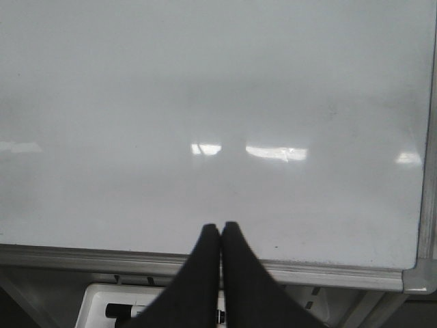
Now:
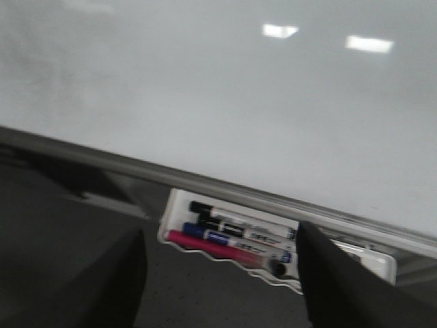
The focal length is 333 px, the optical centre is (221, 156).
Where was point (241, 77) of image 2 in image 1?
[135, 144]
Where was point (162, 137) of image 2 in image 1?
[62, 215]
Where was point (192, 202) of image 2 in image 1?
[109, 305]
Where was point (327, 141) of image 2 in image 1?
[221, 190]
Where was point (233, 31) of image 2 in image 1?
[122, 106]
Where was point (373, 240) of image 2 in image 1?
[285, 281]
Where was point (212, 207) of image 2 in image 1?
[132, 306]
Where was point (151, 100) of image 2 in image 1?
[50, 179]
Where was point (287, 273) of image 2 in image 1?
out of view
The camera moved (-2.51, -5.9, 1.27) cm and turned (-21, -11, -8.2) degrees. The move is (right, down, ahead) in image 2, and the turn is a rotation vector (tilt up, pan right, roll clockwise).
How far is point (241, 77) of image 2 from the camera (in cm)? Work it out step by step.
Same point in image 1: (135, 144)
Lens distortion: small
Corrected for the turn = (135, 144) rotated by (21, 11, 8.2) degrees = (208, 8)
Parallax in y = 8 - 77 = -69 px
Pixels from centre = 8 - 156 = -148 px
Depth = (focal length · move down - pixels from centre · move ahead) / parallax = (333 · (-5.9) - (-148) · 1.27) / (-69) = (-1964.7 - (-187.96)) / (-69) = -1776.74 / (-69) = 25.7 cm
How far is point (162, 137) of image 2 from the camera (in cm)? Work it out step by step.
Same point in image 1: (62, 215)
Lens distortion: small
Corrected for the turn = (62, 215) rotated by (21, 11, 8.2) degrees = (136, 74)
Parallax in y = 74 - 137 = -63 px
Pixels from centre = 74 - 156 = -82 px
Depth = (focal length · move down - pixels from centre · move ahead) / parallax = (333 · (-5.9) - (-82) · 1.27) / (-63) = (-1964.7 - (-104.14)) / (-63) = -1860.56 / (-63) = 29.5 cm
